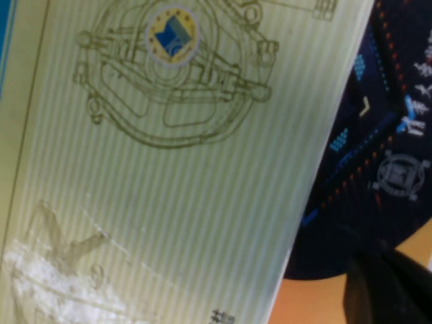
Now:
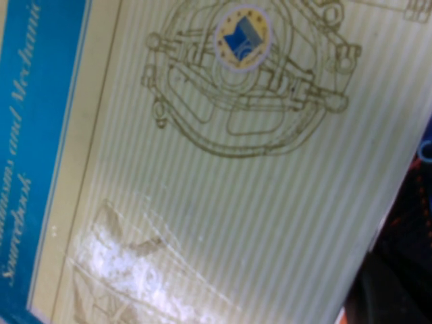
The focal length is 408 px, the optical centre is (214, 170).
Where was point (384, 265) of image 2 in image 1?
on the gripper
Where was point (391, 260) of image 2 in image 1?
on the gripper
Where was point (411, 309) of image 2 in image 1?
on the gripper
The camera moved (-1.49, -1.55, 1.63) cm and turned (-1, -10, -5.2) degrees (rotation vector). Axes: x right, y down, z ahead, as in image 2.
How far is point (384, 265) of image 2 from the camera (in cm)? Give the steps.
Match in image 1: it moves with the camera, so can't triangulate
Estimated depth: about 10.2 cm
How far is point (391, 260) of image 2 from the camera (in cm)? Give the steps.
Match in image 1: it moves with the camera, so can't triangulate
Estimated depth: about 10.6 cm
